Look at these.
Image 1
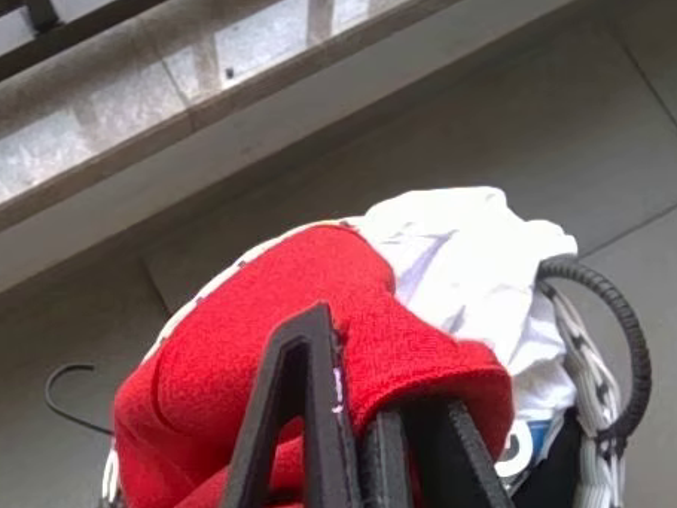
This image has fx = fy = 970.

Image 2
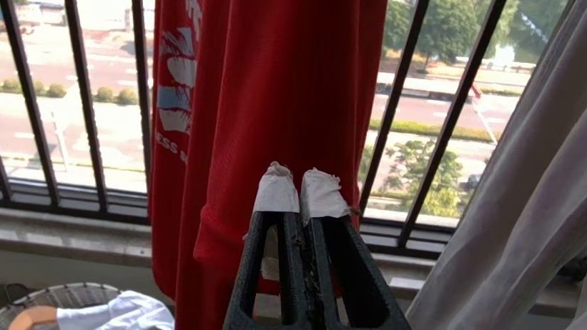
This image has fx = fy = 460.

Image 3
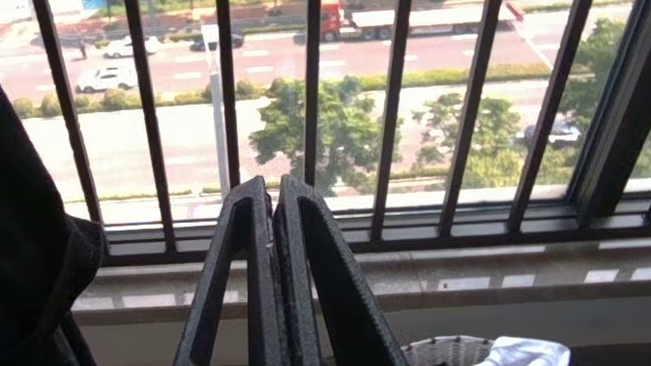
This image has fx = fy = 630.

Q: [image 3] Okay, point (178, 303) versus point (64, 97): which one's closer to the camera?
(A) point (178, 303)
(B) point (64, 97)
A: (B) point (64, 97)
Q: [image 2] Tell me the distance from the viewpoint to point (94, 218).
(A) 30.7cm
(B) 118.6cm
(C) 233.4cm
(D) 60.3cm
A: (B) 118.6cm
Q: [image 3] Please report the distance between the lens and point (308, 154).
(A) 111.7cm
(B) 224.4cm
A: (A) 111.7cm
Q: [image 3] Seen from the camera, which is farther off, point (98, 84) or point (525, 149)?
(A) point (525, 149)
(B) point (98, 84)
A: (A) point (525, 149)
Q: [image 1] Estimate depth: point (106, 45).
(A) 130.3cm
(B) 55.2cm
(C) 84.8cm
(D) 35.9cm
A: (C) 84.8cm
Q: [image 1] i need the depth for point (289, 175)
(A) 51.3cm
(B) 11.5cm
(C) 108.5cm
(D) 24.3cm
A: (C) 108.5cm
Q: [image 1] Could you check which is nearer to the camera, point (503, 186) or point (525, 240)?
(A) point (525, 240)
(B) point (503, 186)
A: (A) point (525, 240)
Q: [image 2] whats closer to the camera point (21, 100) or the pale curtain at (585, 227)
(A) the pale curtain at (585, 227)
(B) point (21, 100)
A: (A) the pale curtain at (585, 227)
